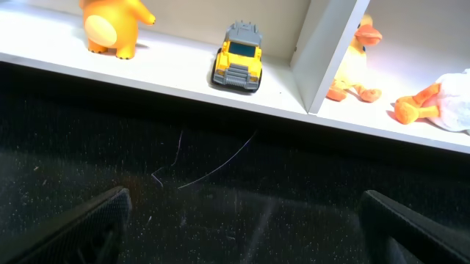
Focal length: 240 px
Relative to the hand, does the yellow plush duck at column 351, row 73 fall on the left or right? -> Right.
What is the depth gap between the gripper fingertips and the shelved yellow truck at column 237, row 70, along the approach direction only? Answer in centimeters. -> 21.2 cm.
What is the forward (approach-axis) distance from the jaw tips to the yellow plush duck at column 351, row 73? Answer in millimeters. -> 286 mm.
